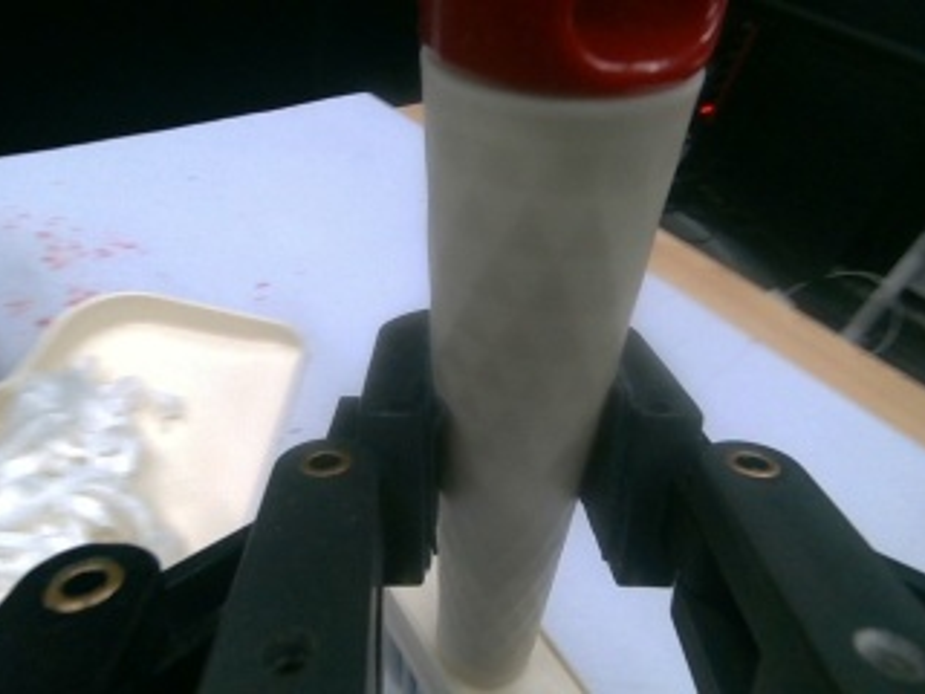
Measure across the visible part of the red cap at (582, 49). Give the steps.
Actual span ≈ 2.4 cm
Edges: (432, 49), (712, 49)
Apparent span = 712 − 432 = 280 px
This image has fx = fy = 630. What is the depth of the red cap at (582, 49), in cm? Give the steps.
Distance = focal length × actual span / apparent span = 630 × 2.4 / 280 = 5.4 cm
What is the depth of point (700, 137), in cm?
189.2
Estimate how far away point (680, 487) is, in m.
0.076
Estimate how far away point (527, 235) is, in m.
0.062
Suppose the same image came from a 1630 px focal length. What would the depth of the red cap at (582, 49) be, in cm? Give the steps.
Distance = focal length × actual span / apparent span = 1630 × 2.4 / 280 = 14.0 cm
